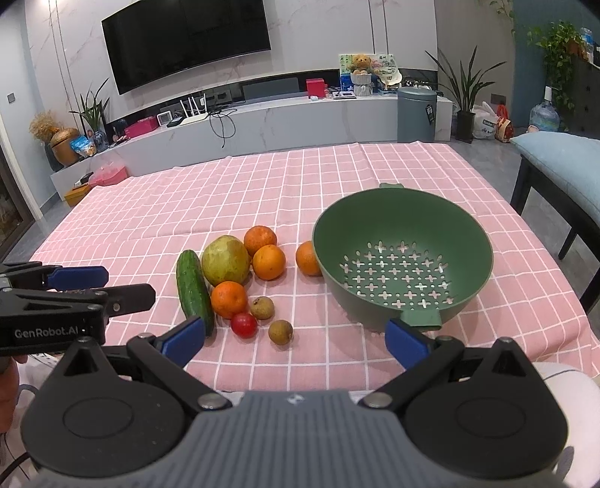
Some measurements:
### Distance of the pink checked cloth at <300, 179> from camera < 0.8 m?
yep

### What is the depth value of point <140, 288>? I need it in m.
0.162 m

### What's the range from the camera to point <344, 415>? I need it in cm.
5.1 cm

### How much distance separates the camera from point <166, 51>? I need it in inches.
56.2 in

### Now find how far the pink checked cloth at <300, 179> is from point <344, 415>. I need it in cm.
54.6 cm

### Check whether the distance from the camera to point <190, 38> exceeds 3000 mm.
nope

